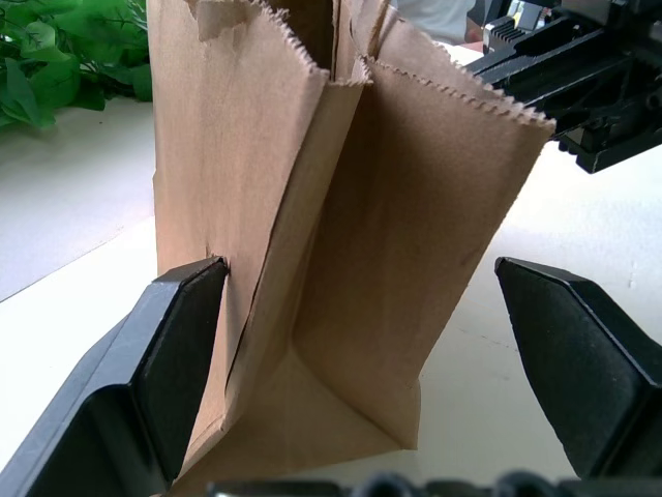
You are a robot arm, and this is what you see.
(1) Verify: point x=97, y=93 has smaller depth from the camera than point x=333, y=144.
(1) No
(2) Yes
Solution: (1) No
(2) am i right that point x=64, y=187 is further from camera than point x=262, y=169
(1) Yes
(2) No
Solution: (1) Yes
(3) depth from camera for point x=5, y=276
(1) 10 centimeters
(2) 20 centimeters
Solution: (2) 20 centimeters
